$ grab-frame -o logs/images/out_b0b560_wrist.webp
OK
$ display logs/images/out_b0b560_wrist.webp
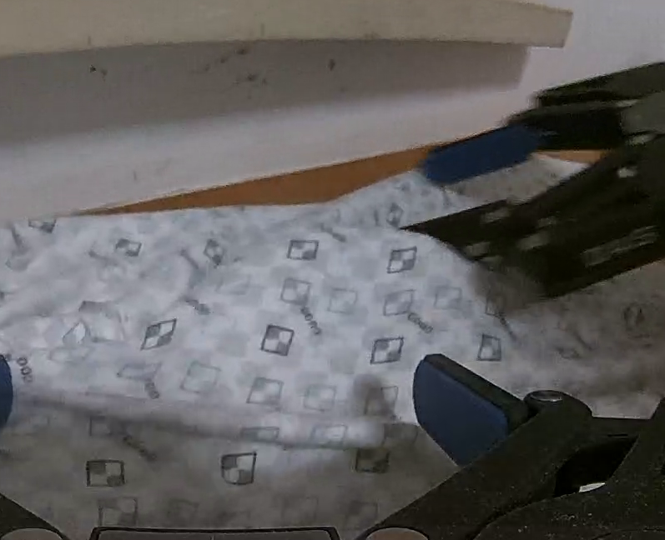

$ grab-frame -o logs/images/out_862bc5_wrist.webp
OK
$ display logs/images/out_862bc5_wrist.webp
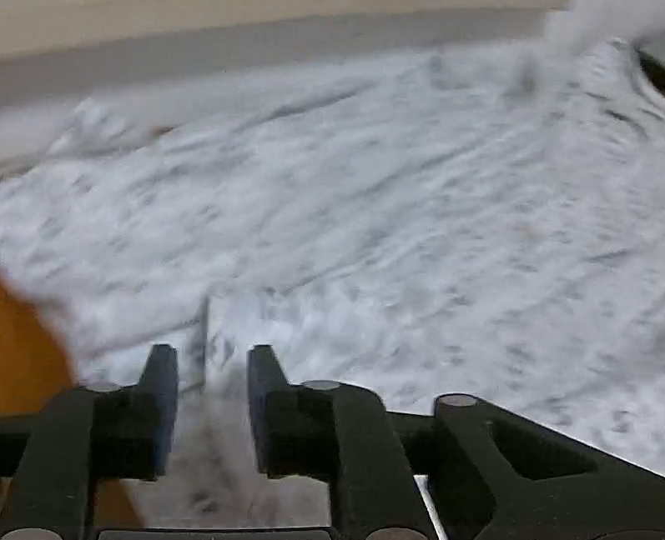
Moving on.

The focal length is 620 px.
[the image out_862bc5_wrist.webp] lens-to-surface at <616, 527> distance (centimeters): 6.2
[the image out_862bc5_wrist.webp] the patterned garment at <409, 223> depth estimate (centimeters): 34.9
